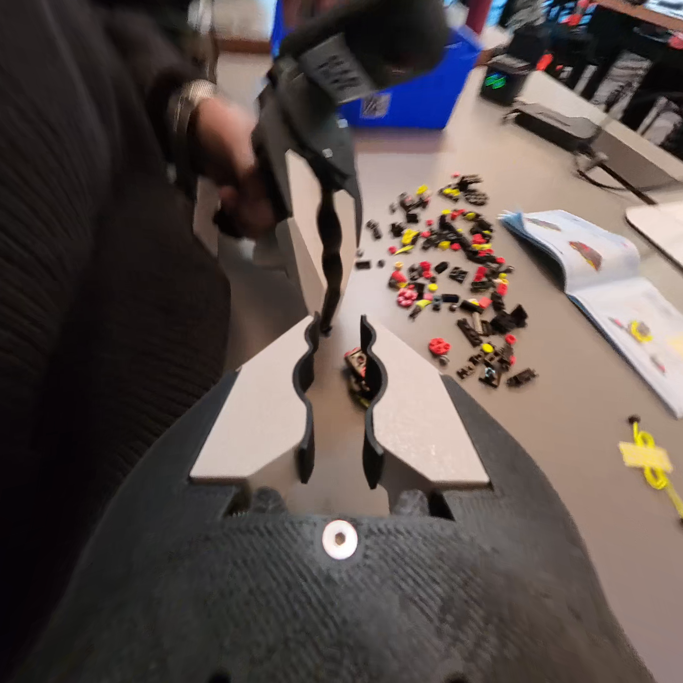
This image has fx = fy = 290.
1. Range to the blue bin at pixel (406, 100), in m? Leave out the unit.
0.439
2. Camera-to-point at (665, 651) range, in m? Leave out the unit.
0.155
3. Is the open instruction booklet at pixel (598, 281) or the point at (342, 166) the nearer one?
point at (342, 166)
4. Estimate the distance between the camera and the point at (120, 16). [m] Leave out the unit.
0.220
5. What is the distance between the blue bin at pixel (406, 100) and the open instruction booklet at pixel (598, 281), measured point to point, in m? Leave out the unit.
0.376
